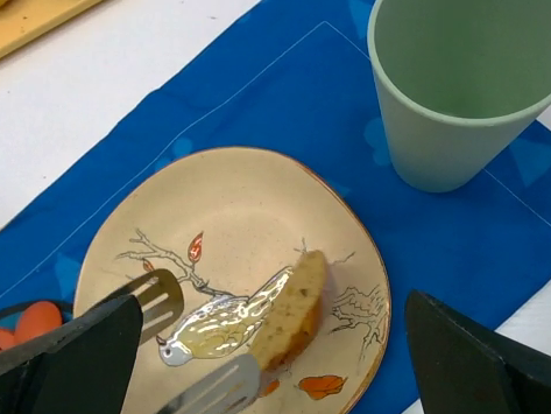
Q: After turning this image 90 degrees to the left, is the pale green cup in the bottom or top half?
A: top
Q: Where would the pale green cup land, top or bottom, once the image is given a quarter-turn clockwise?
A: bottom
